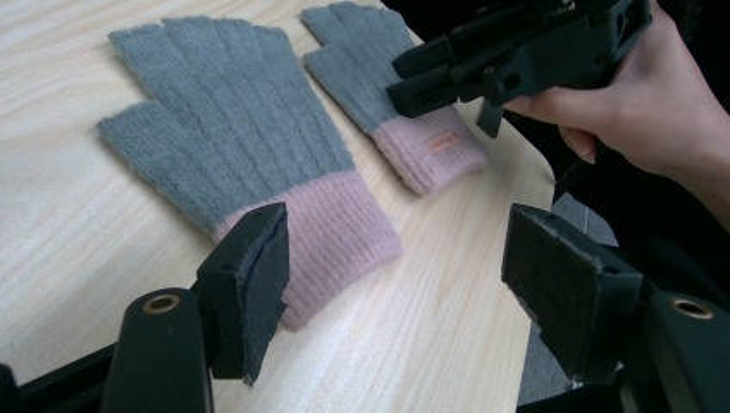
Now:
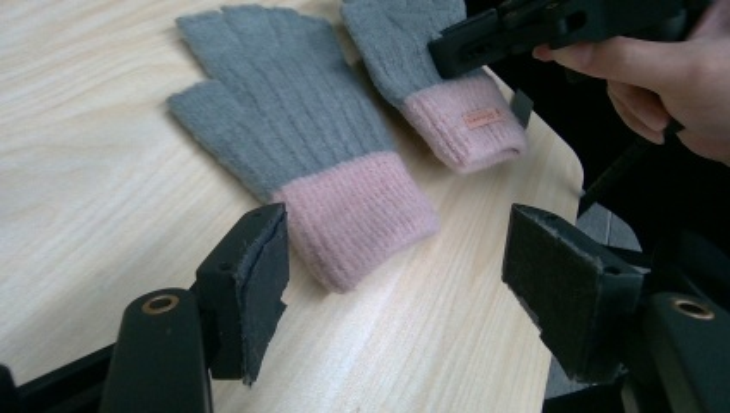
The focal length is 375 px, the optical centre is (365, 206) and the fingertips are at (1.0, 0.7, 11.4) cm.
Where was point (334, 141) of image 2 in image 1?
[288, 163]
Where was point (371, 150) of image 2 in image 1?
[328, 171]
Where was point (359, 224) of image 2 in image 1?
[312, 255]
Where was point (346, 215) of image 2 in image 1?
[299, 245]
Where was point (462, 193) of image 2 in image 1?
[427, 212]
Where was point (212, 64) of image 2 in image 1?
[152, 83]
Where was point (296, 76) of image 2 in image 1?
[247, 93]
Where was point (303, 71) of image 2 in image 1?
[255, 87]
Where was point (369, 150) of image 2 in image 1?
[326, 171]
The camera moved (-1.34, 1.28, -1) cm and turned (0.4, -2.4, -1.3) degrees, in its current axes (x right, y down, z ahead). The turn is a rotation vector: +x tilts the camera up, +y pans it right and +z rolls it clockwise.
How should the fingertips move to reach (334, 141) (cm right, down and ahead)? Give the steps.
Match in image 1: (288, 163)
Lens distortion: small
Without the rotation = (288, 163) rotated by (-0.4, 2.4, 1.3) degrees = (305, 164)
Shift in x = 305 - 334 = -29 px
Pixels from centre = 305 - 365 = -60 px
Depth = (focal length × move right - pixels from centre × move ahead) / shift = (375 × (-1.34) - (-60) × (-1)) / (-29) = (-502.5 - 60) / (-29) = -562.5 / (-29) = 19.4 cm
Right of the camera = (x - centre x) × depth / focal length = (334 - 365) × 19.4 / 375 = -1.6 cm
Down from the camera = (y - centre y) × depth / focal length = (141 - 206) × 19.4 / 375 = -3.4 cm
From the fingertips = (right, down, depth) - fingertips = (-1.6, -3.4, 19.4) - (1.0, 0.7, 11.4) = (-2.6, -4.1, 8.0) cm
Between the fingers? no
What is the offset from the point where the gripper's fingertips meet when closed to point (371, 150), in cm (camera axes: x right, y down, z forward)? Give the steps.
Match in image 1: (328, 171)
Lens distortion: small
Without the rotation = (328, 171) rotated by (-0.4, 2.4, 1.3) degrees = (345, 173)
Shift in x = 345 - 371 = -26 px
Pixels from centre = 345 - 365 = -20 px
Depth = (focal length × move right - pixels from centre × move ahead) / shift = (375 × (-1.34) - (-20) × (-1)) / (-26) = (-502.5 - 20) / (-26) = -522.5 / (-26) = 20.1 cm
Right of the camera = (x - centre x) × depth / focal length = (371 - 365) × 20.1 / 375 = 0.3 cm
Down from the camera = (y - centre y) × depth / focal length = (150 - 206) × 20.1 / 375 = -3.0 cm
From the fingertips = (right, down, depth) - fingertips = (0.3, -3.0, 20.1) - (1.0, 0.7, 11.4) = (-0.7, -3.7, 8.7) cm
Between the fingers? no
